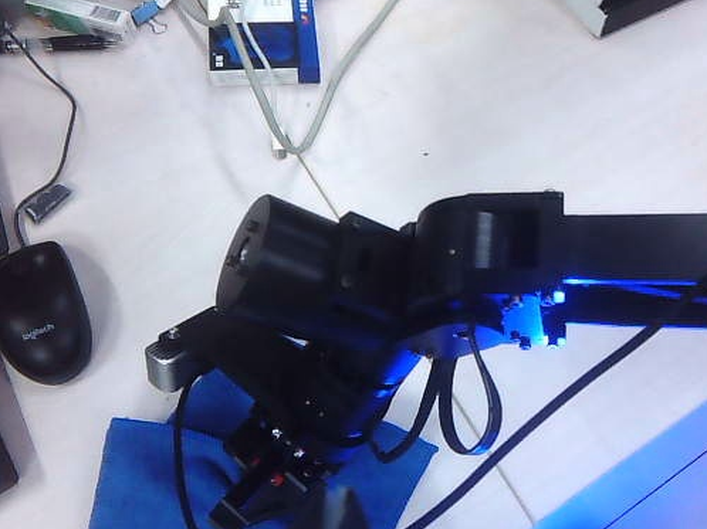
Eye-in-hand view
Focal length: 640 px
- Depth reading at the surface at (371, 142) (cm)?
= 57.0
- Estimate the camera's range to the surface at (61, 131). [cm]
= 56.9
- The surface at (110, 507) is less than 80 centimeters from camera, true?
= yes
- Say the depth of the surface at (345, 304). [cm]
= 28.8
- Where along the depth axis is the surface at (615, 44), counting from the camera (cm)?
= 62.1
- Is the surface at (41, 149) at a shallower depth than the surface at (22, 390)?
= no
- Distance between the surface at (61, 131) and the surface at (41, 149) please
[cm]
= 2.3
